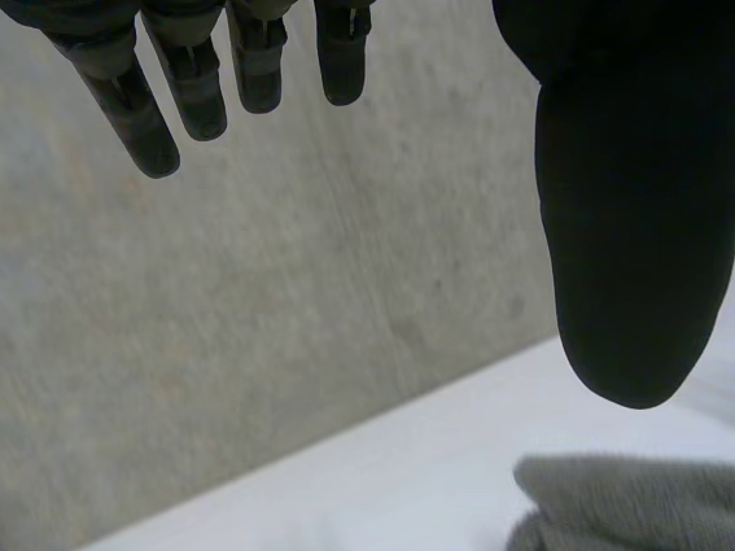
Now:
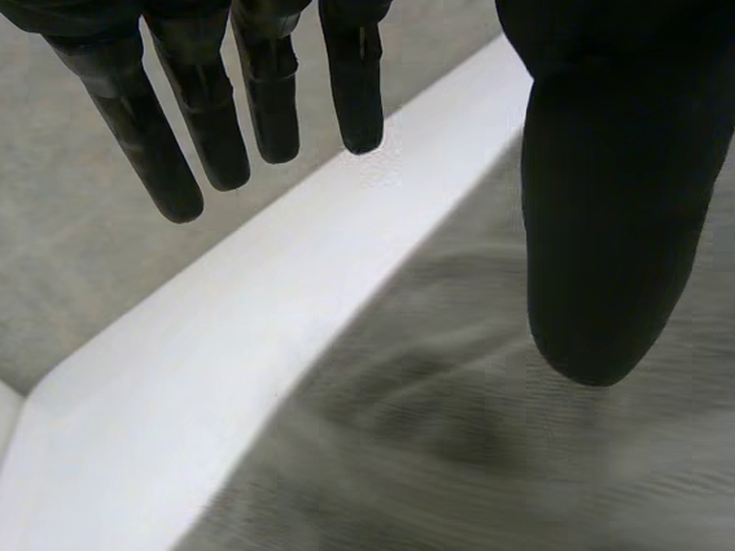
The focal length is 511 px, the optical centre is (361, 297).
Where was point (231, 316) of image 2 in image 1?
out of view
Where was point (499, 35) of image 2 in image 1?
[536, 344]
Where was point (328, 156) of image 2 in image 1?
[361, 419]
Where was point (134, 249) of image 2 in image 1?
[165, 466]
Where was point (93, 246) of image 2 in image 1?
[131, 457]
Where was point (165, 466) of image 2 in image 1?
out of view
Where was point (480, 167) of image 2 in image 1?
[486, 509]
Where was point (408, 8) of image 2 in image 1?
[459, 312]
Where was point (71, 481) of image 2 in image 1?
out of view
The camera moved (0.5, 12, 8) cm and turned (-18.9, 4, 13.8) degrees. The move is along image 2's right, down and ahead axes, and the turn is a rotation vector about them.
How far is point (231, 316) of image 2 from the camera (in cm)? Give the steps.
Same point in image 1: out of view, so can't triangulate
Depth ≈ 48.4 cm
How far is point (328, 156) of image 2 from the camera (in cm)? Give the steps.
Same point in image 1: (361, 419)
Lens distortion: small
Without the rotation = (361, 419) rotated by (18.9, -4, -13.8) degrees = (334, 250)
Disparity in y = 250 − 156 = 94 px
Pixels from centre = 250 − 297 = -47 px
Depth = (focal length × move down − pixels from centre × move ahead) ÷ disparity = (511 × 12 − (-47) × 8) ÷ 94 = (6132 − (-376)) ÷ 94 = 6508 ÷ 94 = 69.2 cm
